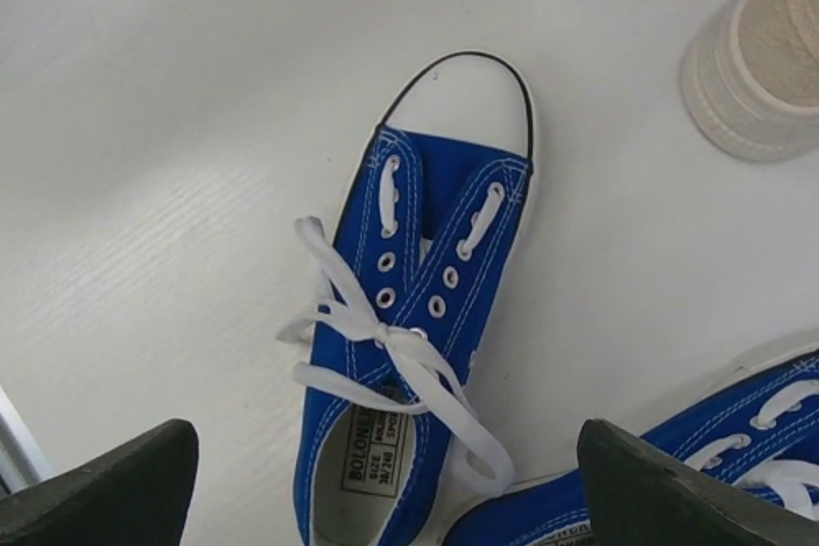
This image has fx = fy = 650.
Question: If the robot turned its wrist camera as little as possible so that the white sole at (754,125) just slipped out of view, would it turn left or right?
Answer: Left

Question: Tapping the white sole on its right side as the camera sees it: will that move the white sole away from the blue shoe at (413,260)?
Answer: No

